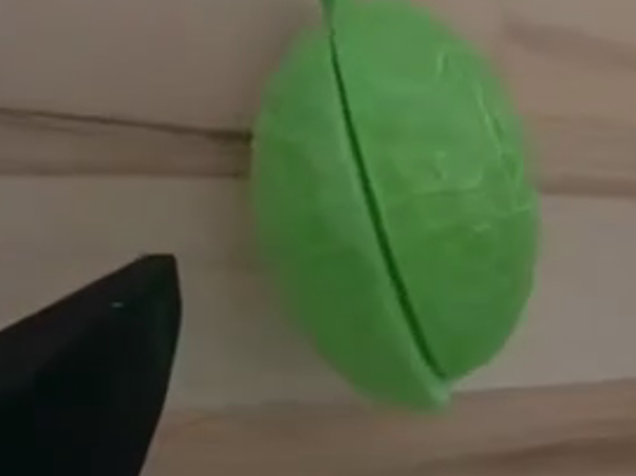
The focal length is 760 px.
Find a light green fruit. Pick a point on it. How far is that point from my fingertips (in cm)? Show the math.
Where the fingertips would meet: at (448, 297), depth ≈ 11.0 cm
Light green fruit: at (397, 212), depth ≈ 11.3 cm
Forward = object depth - fingertip depth = 11.3 - 11.0 = 0.3 cm
Right of the fingertips ≈ -0.7 cm
Down from the fingertips ≈ -1.2 cm
Total distance = √(forward² + right² + down²) = √(0.3² + (-0.7)² + (-1.2)²) = 1.4 cm
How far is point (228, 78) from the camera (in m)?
0.151
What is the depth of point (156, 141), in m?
0.147
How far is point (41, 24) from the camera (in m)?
0.141
